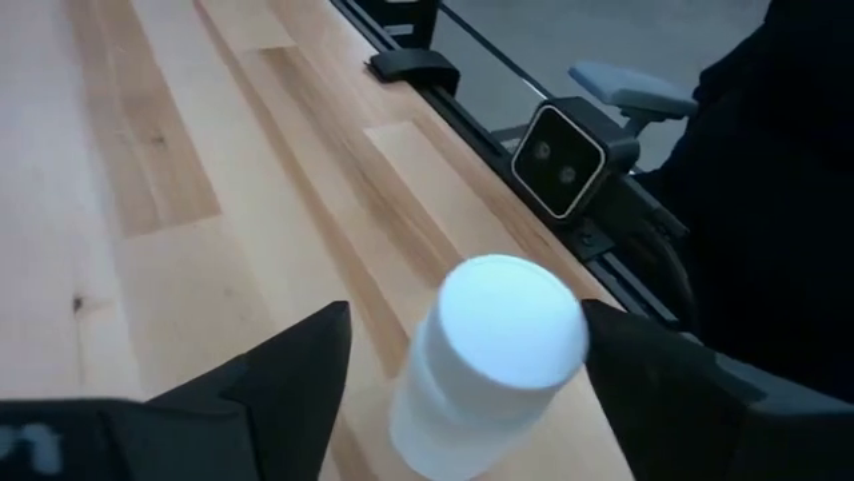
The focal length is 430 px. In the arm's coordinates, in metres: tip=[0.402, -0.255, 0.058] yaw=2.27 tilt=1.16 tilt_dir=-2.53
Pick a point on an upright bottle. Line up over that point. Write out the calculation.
Upright bottle: pixel (493, 361)
Spot straight below the gripper: (470, 320)
Error right in the picture ≈ 0.001 m
Error up in the picture ≈ -0.018 m
Picture right, in the arm's axes = (cos(yaw), sin(yaw)) = (cos(2.27), sin(2.27)) = (-0.644, 0.765)
Picture up, in the arm's axes = (-sin(yaw), cos(yaw)) = (-0.765, -0.644)
Move = error right × picture right + error up × picture up = 0.001 × (-0.644, 0.765) + (-0.018) × (-0.765, -0.644) = (0.013, 0.012) m
Target = tip + move = (0.402, -0.255) + (0.013, 0.012) = (0.415, -0.243) m
Distance to move = √(0.013² + 0.012²) = 0.018 m
Lined up to begin with (within 0.02 m)? 0.018 < 0.02, so yes
